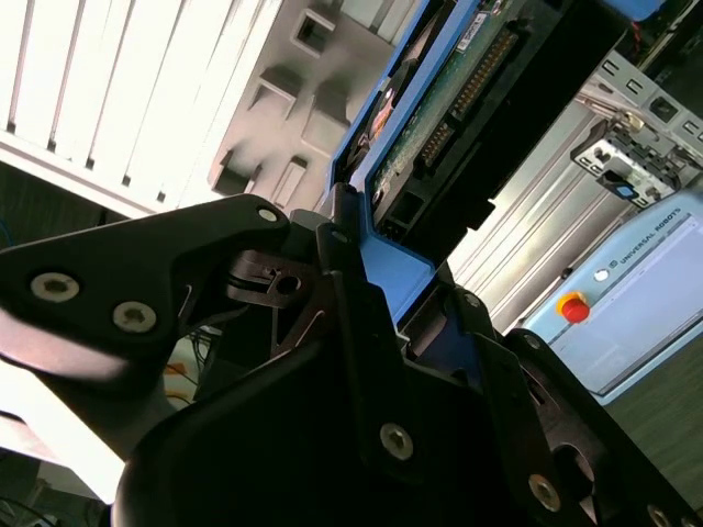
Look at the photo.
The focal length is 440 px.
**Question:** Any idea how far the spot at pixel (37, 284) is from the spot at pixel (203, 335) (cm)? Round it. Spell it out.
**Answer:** One hundred forty-six centimetres.

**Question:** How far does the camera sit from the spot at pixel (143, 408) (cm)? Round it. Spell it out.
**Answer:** Seven centimetres.

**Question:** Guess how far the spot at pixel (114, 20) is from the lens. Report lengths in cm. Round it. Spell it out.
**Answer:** Forty centimetres.

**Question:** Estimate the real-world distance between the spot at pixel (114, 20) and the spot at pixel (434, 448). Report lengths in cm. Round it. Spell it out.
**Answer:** Forty-seven centimetres.

